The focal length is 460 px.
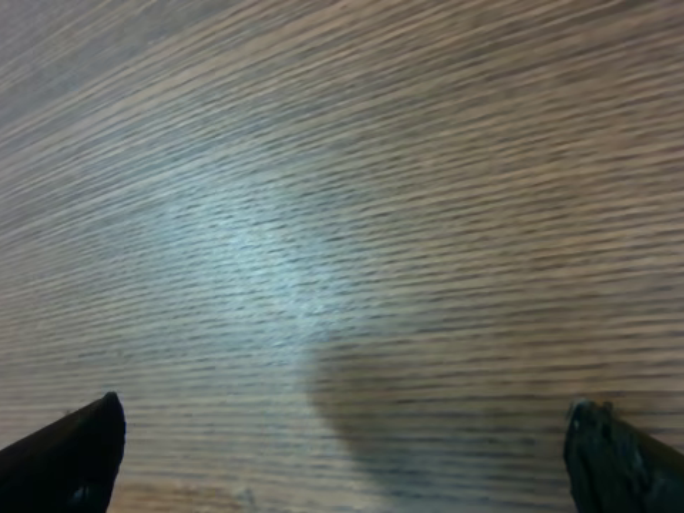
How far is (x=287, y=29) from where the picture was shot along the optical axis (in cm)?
13.1

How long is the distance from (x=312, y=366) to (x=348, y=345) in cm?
1.3

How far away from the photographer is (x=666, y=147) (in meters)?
0.09

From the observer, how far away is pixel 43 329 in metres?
0.18

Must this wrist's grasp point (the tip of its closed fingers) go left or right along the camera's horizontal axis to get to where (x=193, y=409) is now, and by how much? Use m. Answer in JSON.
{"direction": "left", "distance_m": 0.047}

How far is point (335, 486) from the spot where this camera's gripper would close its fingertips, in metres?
0.04

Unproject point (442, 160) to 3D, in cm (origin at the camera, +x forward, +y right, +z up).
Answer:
(11.1, 2.4, 2.3)

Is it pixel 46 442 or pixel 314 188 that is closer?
pixel 46 442

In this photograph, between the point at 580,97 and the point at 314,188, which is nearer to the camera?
the point at 580,97

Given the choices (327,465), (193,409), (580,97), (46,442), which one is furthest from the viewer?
(193,409)

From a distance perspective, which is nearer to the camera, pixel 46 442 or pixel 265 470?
pixel 46 442

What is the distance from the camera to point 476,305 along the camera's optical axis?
107 millimetres

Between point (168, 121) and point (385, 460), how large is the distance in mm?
121

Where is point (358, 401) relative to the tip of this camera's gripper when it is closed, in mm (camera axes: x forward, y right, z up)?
(25, 3, -3)

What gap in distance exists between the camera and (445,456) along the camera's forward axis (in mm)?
110

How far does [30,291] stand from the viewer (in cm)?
18.1

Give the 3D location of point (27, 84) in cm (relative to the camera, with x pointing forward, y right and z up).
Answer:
(18.4, -12.5, 6.9)

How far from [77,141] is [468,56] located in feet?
0.46

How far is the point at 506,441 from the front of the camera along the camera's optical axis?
0.10m

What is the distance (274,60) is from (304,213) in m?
0.05

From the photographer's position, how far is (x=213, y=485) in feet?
0.46

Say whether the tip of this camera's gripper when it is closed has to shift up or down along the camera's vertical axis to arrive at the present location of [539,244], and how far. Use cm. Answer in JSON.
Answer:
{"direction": "up", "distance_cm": 3.7}

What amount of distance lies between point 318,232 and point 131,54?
0.10 metres

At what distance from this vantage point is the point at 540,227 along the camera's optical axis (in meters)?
0.10

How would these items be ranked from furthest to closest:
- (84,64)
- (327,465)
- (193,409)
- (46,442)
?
(84,64), (193,409), (327,465), (46,442)

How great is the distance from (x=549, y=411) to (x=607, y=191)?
49mm

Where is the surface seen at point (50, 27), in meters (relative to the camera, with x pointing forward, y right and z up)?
(0.178, -0.113, 0.089)
